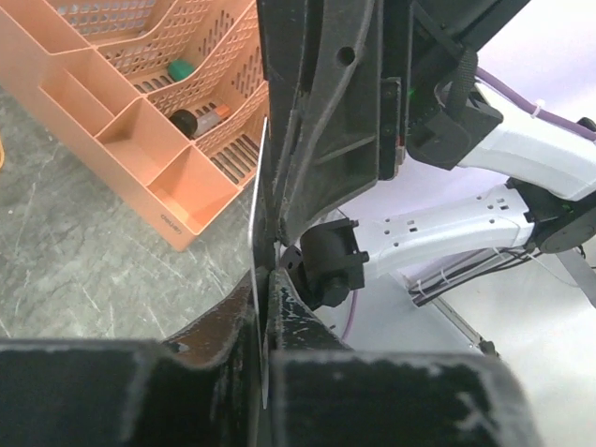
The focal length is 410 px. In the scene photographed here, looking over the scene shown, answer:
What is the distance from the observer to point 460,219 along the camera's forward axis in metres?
0.463

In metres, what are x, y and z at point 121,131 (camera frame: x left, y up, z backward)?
(0.218, 0.113, -0.490)

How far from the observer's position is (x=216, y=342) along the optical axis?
3.10 inches

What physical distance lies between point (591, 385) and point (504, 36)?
91.4cm

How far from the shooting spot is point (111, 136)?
479 millimetres

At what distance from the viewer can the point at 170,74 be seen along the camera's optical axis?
68.7 centimetres

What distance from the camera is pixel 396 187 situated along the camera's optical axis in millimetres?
744

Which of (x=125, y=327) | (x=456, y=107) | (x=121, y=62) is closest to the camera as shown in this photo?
(x=456, y=107)

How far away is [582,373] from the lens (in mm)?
1007

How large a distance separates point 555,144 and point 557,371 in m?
0.908

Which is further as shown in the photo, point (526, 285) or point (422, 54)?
point (526, 285)

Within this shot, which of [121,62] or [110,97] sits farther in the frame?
[121,62]

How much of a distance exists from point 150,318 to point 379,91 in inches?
13.63

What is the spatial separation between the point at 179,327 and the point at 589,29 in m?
0.647

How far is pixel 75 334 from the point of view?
0.365m

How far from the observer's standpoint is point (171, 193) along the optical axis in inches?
20.61

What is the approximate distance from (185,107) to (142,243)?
10.72 inches

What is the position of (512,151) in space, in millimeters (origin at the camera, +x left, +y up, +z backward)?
(-181, 61, -347)

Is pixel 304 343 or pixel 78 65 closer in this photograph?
pixel 304 343

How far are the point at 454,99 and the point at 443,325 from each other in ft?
2.198

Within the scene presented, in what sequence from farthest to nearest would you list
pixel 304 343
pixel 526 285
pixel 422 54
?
pixel 526 285
pixel 422 54
pixel 304 343

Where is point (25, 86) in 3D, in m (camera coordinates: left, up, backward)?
(0.311, 0.156, -0.447)

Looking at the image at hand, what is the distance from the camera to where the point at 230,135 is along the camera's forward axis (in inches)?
26.23
